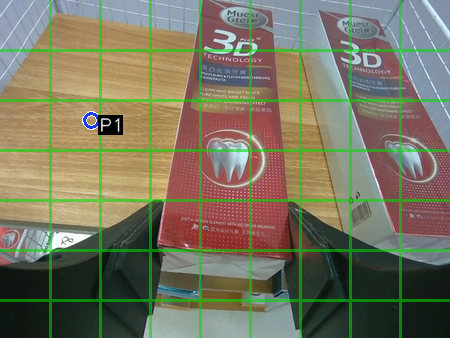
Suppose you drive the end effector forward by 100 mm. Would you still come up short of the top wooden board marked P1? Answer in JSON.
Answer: {"estimate": false}
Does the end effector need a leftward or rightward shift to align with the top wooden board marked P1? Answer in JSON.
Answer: {"estimate": "left"}
